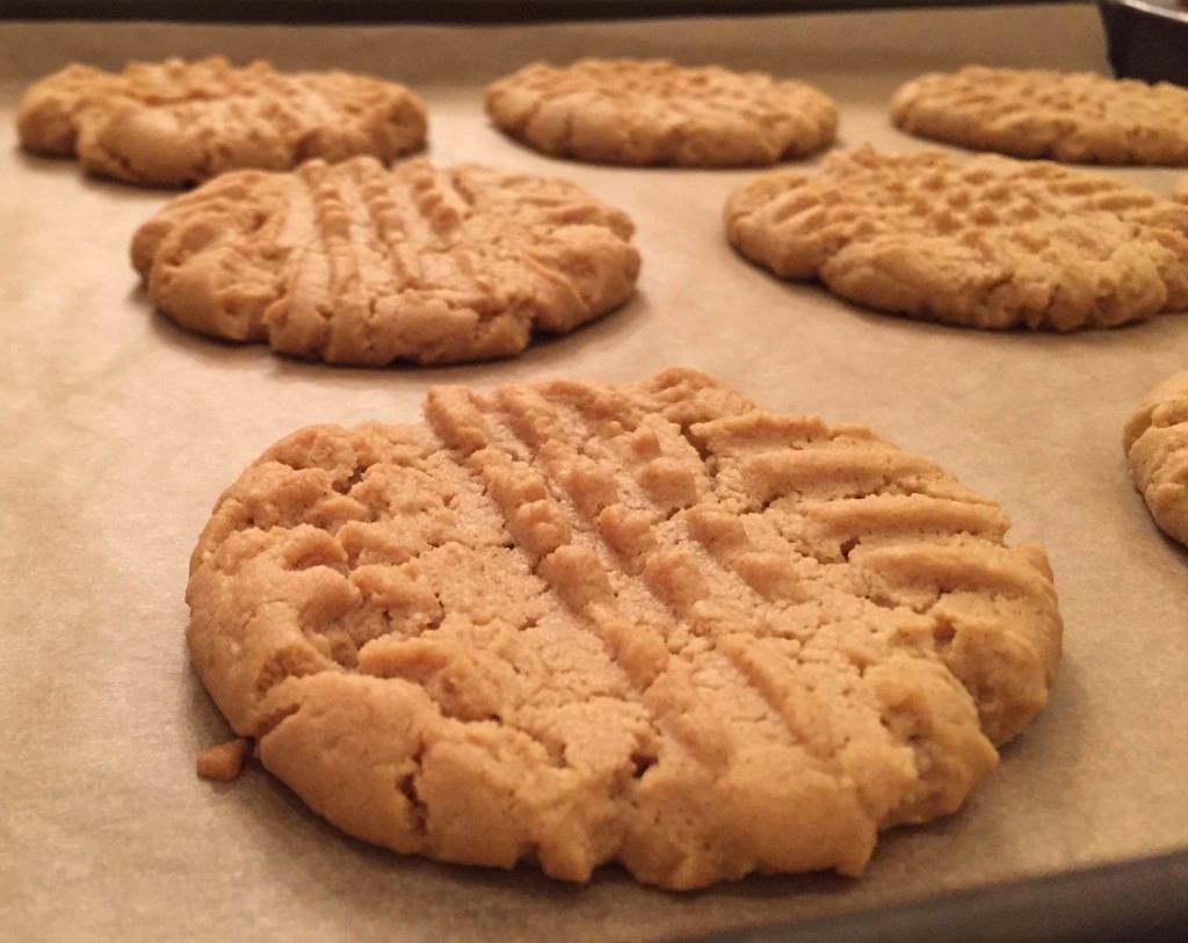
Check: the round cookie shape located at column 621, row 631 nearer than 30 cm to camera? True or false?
true

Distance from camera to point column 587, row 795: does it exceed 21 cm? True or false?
false

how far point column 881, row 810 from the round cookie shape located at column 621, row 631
2.6 cm

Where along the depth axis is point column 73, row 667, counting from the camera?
16.4 cm

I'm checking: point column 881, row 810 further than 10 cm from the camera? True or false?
true

